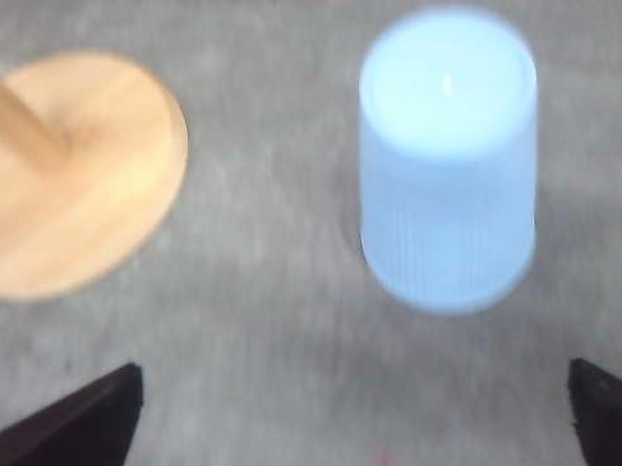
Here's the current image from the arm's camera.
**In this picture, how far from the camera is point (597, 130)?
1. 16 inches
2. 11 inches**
2.

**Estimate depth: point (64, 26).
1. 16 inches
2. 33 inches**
1.

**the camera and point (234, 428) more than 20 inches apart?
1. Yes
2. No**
2.

